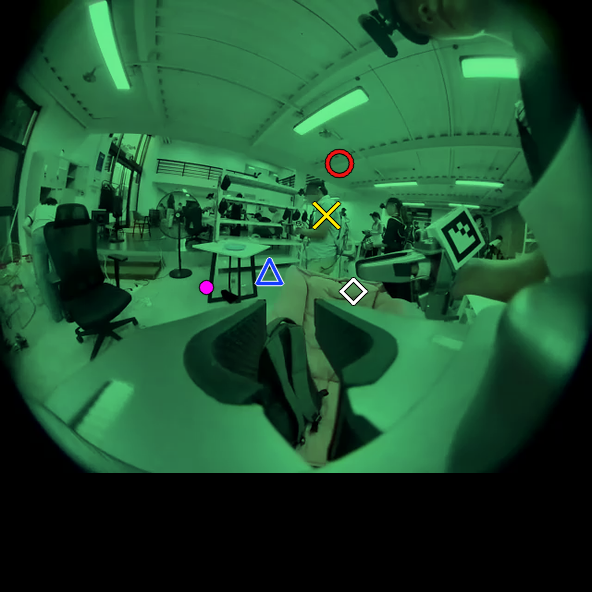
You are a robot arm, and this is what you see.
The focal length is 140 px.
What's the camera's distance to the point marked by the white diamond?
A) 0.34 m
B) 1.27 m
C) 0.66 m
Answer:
C
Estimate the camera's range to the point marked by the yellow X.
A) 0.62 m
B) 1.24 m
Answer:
B
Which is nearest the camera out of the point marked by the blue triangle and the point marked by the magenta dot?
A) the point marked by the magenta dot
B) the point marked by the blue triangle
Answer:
A
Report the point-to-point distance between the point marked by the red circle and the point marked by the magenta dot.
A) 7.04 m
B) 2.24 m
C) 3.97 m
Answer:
C
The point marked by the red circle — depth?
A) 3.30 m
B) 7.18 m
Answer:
A
